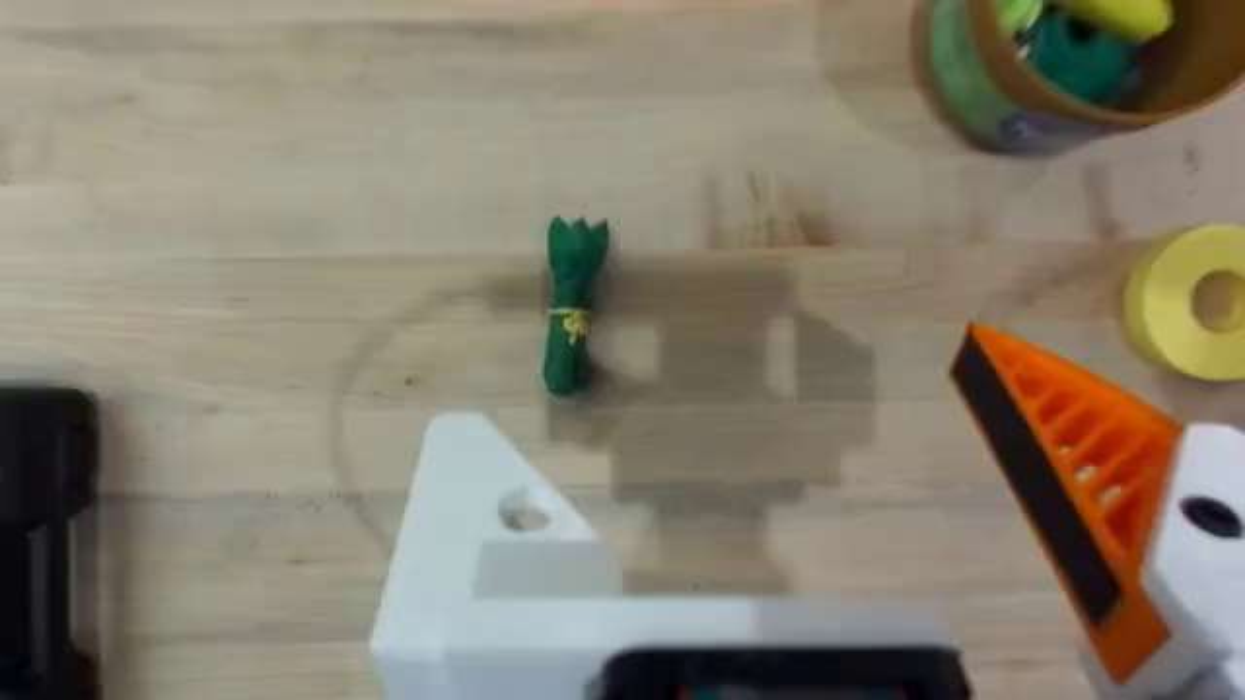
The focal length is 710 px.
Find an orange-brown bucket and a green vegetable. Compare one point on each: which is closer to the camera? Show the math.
Orange-brown bucket: at (1030, 76), depth: about 34.3 cm
Green vegetable: at (569, 306), depth: about 40.8 cm
Compare the depths: 34.3 < 40.8
Closer to the camera: orange-brown bucket
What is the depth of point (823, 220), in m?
0.430
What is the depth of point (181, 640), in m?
0.408
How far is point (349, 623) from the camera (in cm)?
40.9
